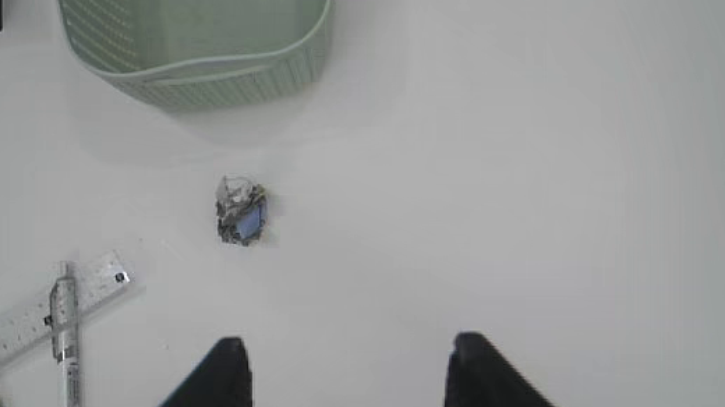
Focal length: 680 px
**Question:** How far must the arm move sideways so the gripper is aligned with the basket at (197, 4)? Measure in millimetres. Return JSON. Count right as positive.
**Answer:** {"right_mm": -93}

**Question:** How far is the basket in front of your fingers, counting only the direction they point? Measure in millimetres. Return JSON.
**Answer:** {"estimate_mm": 393}

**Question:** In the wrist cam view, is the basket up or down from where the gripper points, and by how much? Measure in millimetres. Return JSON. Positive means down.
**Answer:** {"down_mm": -7}

